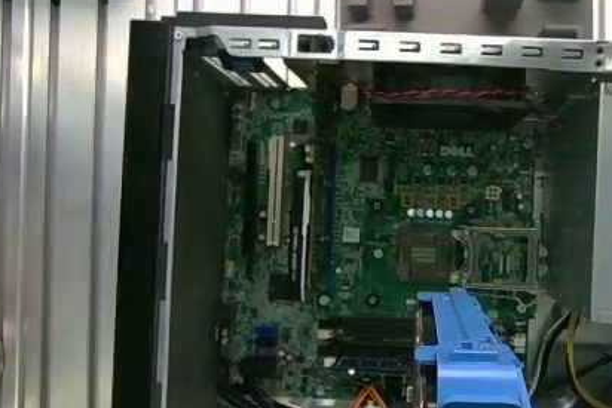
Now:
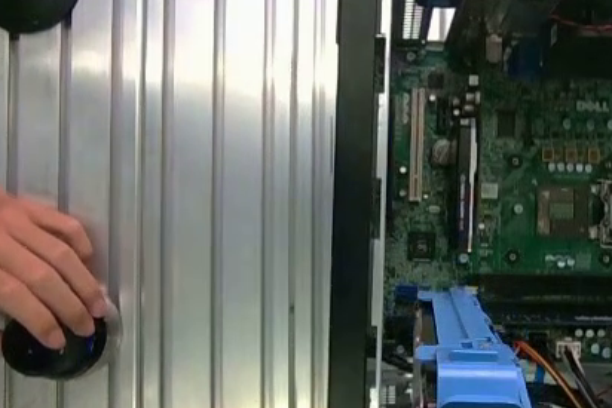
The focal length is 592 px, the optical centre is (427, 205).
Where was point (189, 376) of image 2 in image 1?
[68, 405]
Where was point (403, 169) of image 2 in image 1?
[262, 214]
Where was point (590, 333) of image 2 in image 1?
hidden
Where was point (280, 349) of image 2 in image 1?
hidden
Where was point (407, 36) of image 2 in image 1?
[266, 85]
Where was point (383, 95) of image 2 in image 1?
[172, 161]
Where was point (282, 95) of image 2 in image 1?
hidden
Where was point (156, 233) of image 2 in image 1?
[39, 269]
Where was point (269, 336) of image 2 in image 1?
hidden
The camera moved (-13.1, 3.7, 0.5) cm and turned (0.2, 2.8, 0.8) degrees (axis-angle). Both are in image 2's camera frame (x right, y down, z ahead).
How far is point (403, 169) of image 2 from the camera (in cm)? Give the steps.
In image 1: (262, 214)
Lens distortion: small
Corrected for the turn = (262, 214) rotated by (-0.2, -2.8, -0.8) degrees = (231, 219)
Parallax in x = 231 - 403 = -172 px
Pixels from centre = 231 - 427 = -196 px
Depth = (focal length * move right - pixels from centre * move ahead) / parallax = (592 * (-13.1) - (-196) * 0.5) / (-172) = (-7755.2 - (-98)) / (-172) = -7657.2 / (-172) = 44.5 cm
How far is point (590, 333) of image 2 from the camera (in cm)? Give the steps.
In image 1: hidden, so can't triangulate
Depth by eye ~ 45.1 cm
